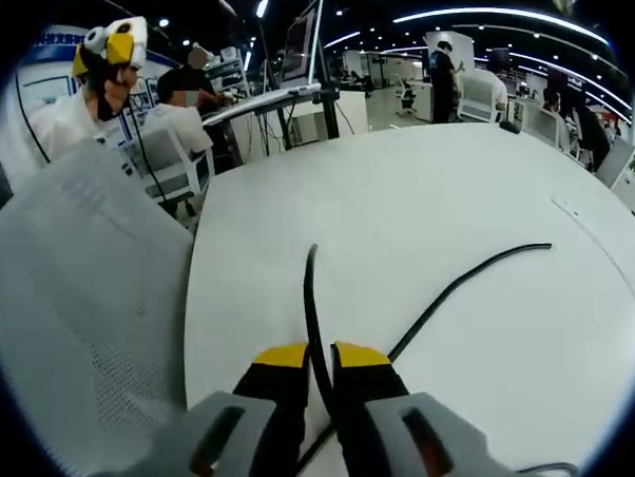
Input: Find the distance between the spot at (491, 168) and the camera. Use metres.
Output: 0.313
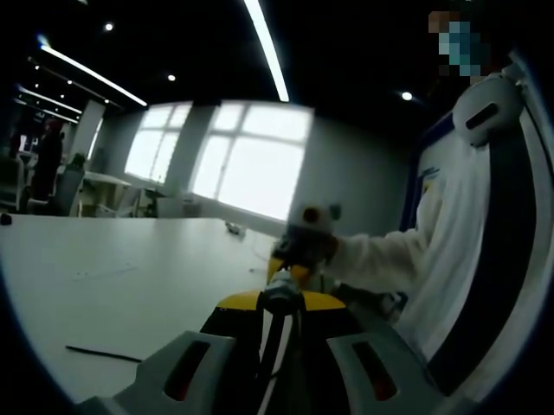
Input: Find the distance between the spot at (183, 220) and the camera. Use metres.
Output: 1.503
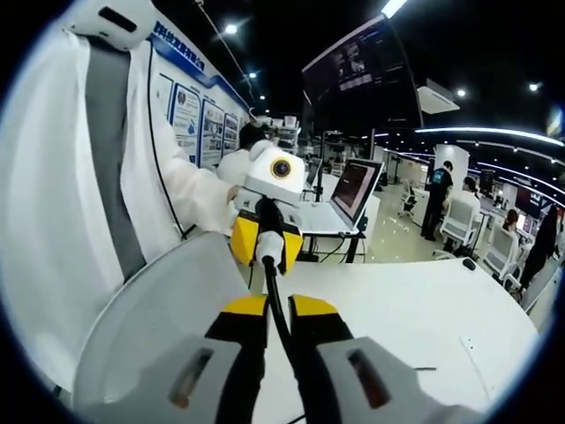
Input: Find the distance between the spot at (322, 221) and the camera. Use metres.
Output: 0.655
